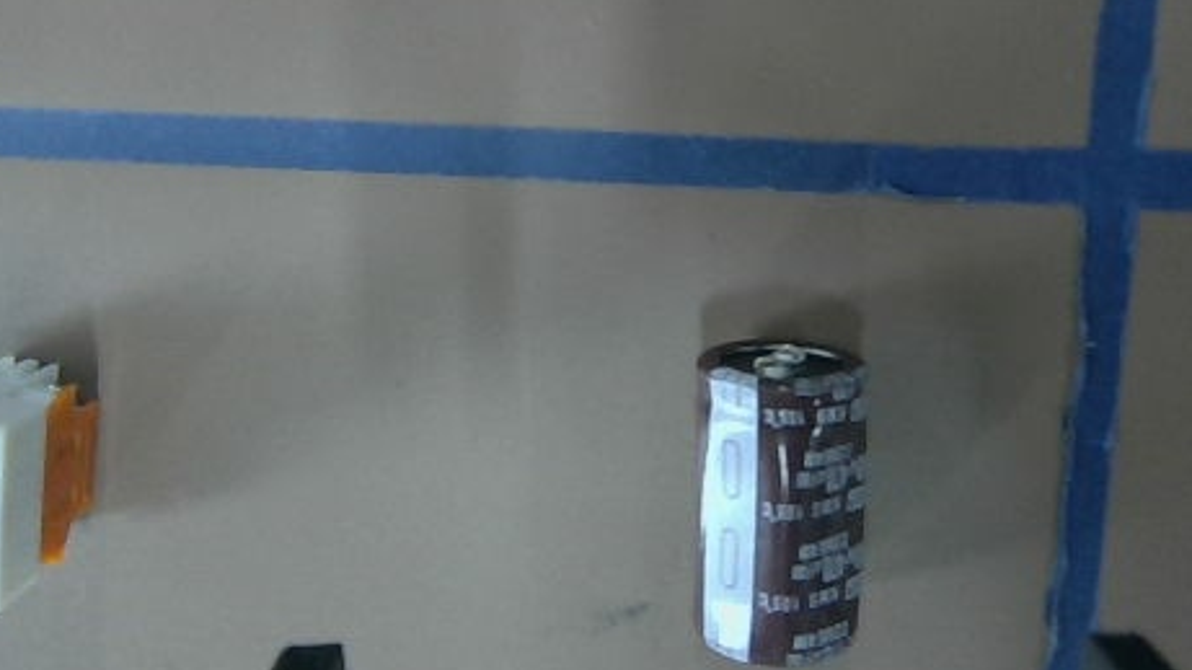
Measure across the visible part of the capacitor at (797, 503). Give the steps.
True size: about 2.8 cm
Endpoints: (702, 503), (864, 503)
Size in pixels = 864 - 702 = 162 px
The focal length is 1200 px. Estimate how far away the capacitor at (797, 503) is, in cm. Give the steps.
Distance = focal length * true size / size in pixels = 1200 * 2.8 / 162 = 20.7 cm
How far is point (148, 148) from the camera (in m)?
0.232
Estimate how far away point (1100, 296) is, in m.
0.216
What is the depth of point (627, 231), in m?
0.225
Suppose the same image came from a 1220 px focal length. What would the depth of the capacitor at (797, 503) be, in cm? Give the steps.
Distance = focal length * true size / size in pixels = 1220 * 2.8 / 162 = 21.1 cm
